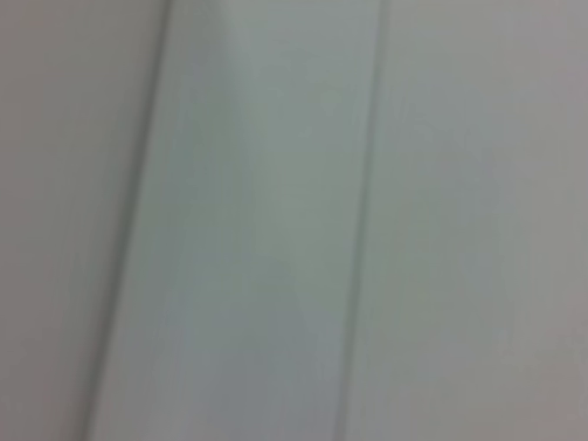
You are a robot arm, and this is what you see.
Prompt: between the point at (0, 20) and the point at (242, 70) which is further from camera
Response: The point at (242, 70) is further.

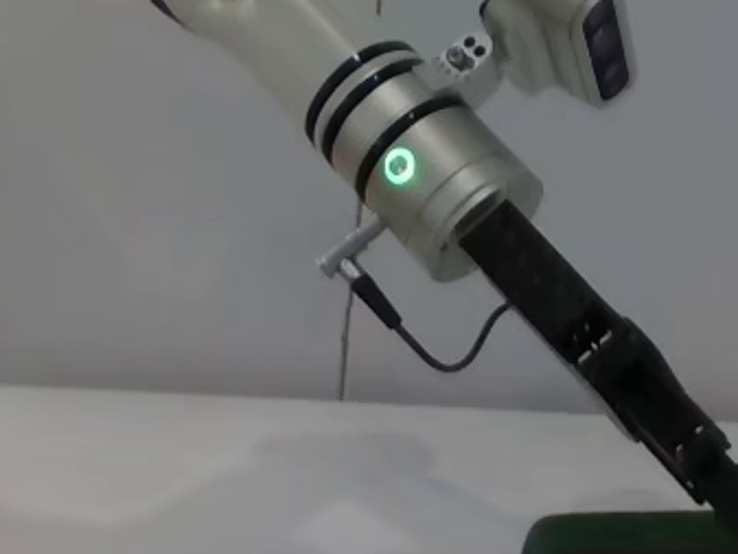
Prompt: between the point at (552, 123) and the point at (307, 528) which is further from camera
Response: The point at (552, 123) is further.

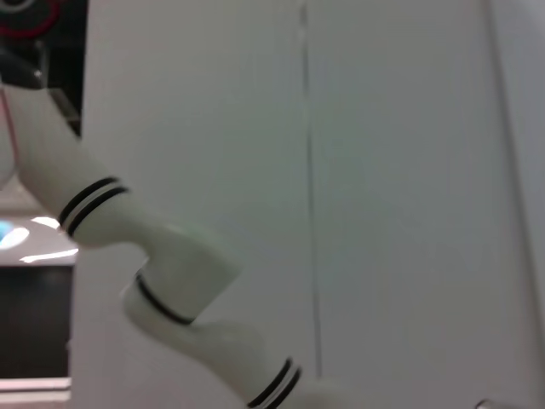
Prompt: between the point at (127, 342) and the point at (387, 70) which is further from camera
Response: The point at (387, 70) is further.

